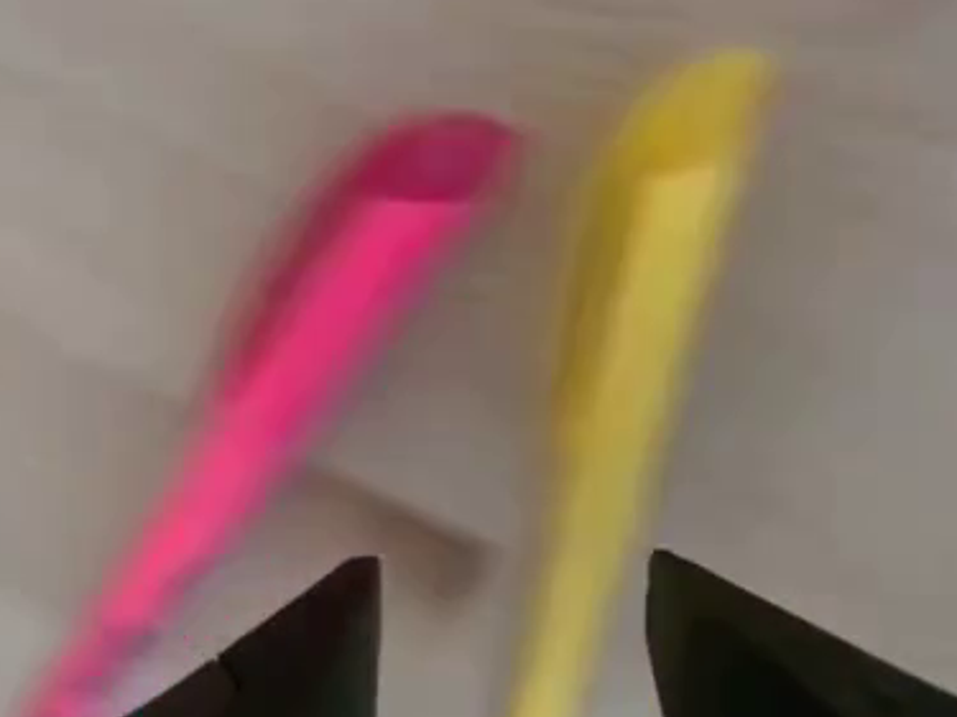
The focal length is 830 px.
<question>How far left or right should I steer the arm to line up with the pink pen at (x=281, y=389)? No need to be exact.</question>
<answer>0.03 metres left.</answer>
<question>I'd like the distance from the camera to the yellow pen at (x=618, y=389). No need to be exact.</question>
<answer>0.11 metres.</answer>
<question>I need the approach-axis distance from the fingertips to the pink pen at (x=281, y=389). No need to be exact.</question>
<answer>0.01 metres.</answer>
